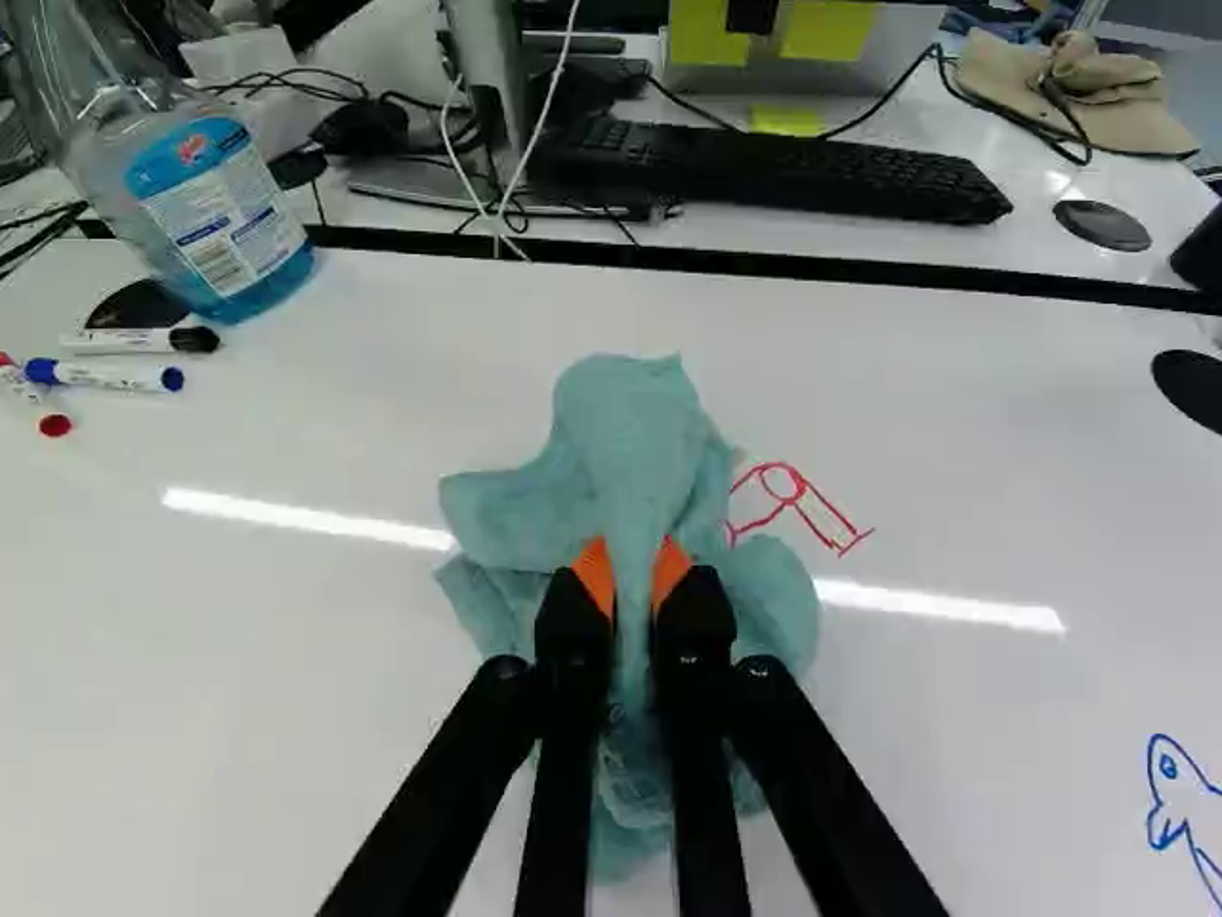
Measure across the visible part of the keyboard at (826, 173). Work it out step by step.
True size ≈ 43.2 cm
Endpoints: (535, 154), (995, 185)
Size in pixels = sqrt((995 - 535)^2 + (185 - 154)^2) = 461 px
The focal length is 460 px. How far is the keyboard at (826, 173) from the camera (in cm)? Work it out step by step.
Depth = focal length * true size / size in pixels = 460 * 43.2 / 461 = 43.1 cm
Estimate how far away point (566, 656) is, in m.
0.124
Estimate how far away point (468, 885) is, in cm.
17.2
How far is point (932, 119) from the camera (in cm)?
55.6
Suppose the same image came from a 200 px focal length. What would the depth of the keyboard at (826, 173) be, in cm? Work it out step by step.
Depth = focal length * true size / size in pixels = 200 * 43.2 / 461 = 18.7 cm
